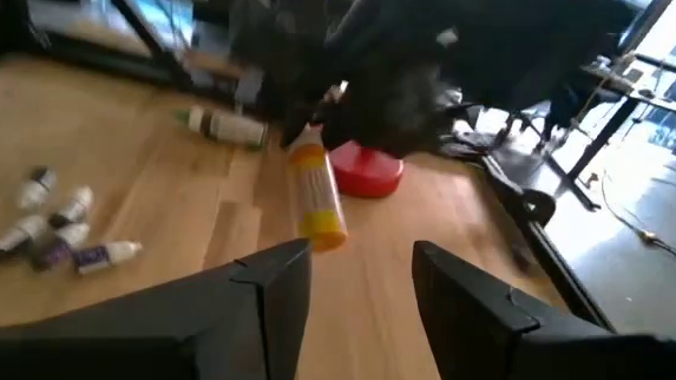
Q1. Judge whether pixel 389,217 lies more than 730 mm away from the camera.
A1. no

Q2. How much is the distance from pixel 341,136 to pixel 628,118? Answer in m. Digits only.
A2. 3.152

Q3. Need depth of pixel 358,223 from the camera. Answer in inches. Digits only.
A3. 17.6

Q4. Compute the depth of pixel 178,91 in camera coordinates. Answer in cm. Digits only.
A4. 55.5

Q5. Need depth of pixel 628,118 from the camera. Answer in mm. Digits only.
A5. 2678

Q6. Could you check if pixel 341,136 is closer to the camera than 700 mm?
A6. yes

